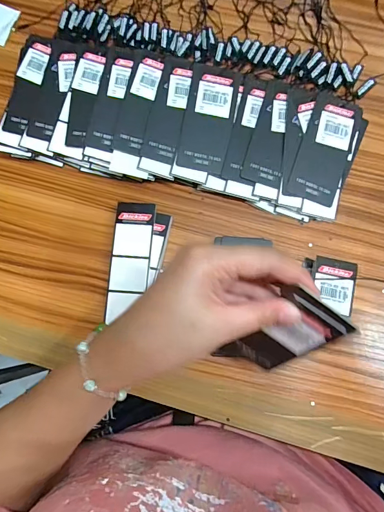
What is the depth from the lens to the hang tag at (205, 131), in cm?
36.8
